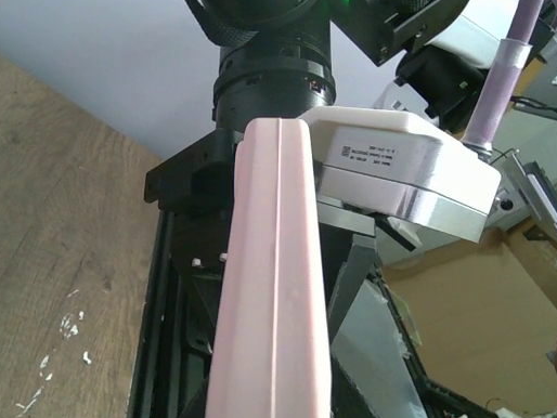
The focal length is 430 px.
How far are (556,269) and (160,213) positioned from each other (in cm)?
358.4

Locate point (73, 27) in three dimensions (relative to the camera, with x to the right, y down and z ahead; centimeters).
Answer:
(-30.5, -27.0, 62.8)

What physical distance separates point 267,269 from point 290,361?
18 mm

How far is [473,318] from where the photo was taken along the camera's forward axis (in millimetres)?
3253

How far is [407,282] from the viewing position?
383.4 cm

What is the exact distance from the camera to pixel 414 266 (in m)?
3.92

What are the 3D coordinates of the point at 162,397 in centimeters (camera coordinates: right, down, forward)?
(-1.9, 3.0, 6.7)

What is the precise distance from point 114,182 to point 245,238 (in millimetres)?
537

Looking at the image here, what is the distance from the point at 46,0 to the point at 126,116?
0.20m

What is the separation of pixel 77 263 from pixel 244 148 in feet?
1.28

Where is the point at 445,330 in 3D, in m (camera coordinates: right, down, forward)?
(1.309, 0.954, 3.298)

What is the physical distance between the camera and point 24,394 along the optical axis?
31.0cm

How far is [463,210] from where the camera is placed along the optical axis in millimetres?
132

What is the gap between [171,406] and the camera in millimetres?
65

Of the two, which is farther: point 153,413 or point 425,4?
point 425,4

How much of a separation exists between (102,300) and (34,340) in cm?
8.3

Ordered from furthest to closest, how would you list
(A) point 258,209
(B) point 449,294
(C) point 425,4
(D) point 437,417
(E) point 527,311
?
1. (B) point 449,294
2. (E) point 527,311
3. (D) point 437,417
4. (C) point 425,4
5. (A) point 258,209

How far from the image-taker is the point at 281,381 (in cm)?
6.3

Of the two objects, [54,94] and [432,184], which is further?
[54,94]

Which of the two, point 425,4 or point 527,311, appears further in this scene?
point 527,311

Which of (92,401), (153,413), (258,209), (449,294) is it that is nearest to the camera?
(153,413)

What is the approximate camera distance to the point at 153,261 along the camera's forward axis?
0.52 meters

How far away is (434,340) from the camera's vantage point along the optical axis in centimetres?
329.2
